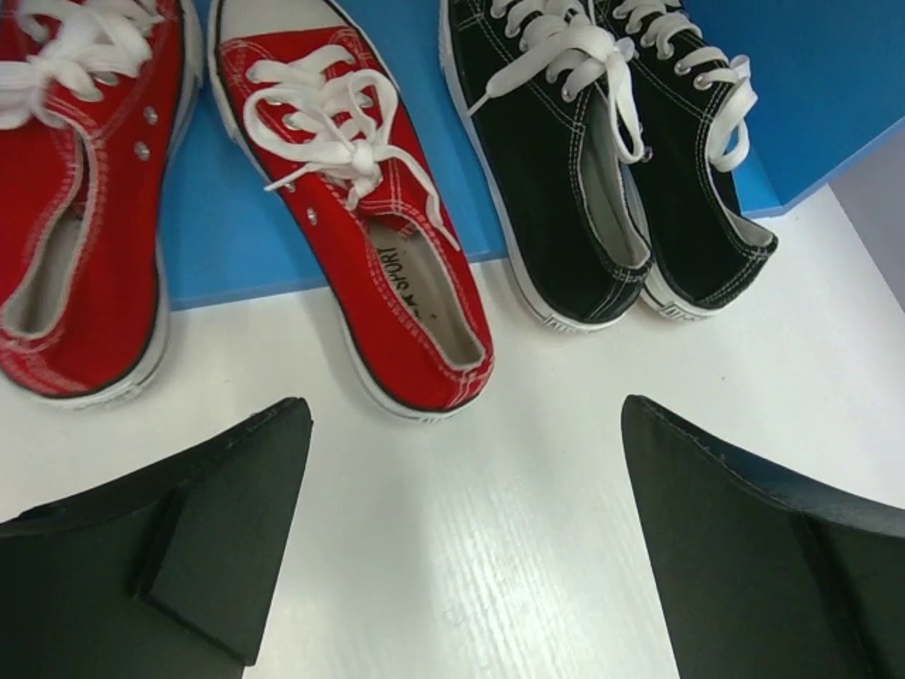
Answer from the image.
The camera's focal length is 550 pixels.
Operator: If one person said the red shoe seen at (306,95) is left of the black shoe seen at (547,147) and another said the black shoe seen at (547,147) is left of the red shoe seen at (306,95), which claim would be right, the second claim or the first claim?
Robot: the first claim
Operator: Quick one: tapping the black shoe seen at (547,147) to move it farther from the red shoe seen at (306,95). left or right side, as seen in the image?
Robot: left
